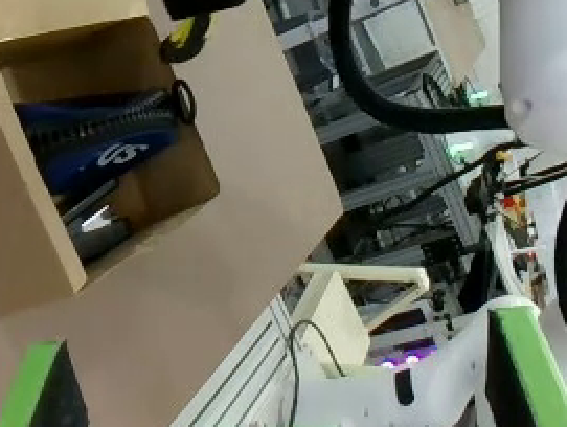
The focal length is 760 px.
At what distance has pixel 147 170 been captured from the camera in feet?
2.394

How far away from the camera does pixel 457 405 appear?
101.9 centimetres

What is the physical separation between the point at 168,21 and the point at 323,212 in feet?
1.311

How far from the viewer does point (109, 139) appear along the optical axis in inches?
22.15

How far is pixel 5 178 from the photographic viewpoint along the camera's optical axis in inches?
19.43

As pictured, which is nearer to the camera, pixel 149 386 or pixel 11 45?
pixel 11 45

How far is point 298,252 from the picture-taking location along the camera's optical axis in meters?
1.027

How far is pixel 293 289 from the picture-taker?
1.637m

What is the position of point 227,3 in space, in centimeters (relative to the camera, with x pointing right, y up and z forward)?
(-3.7, 13.5, 47.7)

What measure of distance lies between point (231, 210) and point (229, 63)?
21.5cm

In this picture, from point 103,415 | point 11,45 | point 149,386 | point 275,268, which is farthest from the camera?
point 275,268

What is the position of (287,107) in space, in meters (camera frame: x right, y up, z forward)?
(0.006, 0.156, 1.121)

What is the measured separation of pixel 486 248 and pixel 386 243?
42.0 centimetres

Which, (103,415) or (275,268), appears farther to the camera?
(275,268)

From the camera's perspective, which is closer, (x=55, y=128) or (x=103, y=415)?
(x=55, y=128)

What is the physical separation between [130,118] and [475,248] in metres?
2.435

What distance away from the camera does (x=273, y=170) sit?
1027 mm

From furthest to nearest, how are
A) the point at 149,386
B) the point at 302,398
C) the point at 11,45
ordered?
the point at 302,398, the point at 149,386, the point at 11,45

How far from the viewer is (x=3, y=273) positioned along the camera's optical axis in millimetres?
523

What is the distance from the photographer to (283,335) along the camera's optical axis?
120.4 cm

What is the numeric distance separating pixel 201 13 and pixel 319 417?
2.492ft

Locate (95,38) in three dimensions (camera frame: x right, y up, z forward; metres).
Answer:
(-0.181, 0.165, 0.700)

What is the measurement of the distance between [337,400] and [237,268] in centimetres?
33.2
